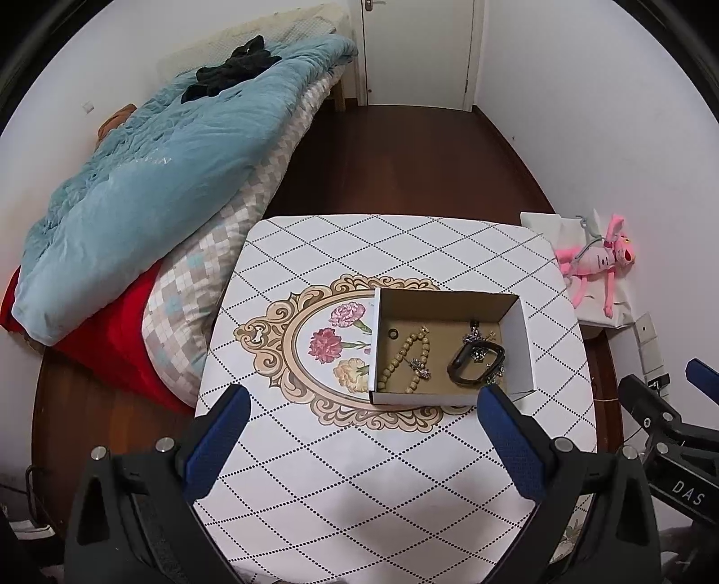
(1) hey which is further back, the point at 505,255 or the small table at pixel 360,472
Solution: The point at 505,255
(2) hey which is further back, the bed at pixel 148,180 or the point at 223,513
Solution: The bed at pixel 148,180
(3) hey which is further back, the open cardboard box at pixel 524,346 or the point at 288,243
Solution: The point at 288,243
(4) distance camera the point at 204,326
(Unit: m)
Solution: 0.410 m
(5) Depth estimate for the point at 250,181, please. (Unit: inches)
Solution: 21.2 in
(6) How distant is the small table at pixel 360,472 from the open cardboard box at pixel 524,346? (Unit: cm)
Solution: 23.5 cm
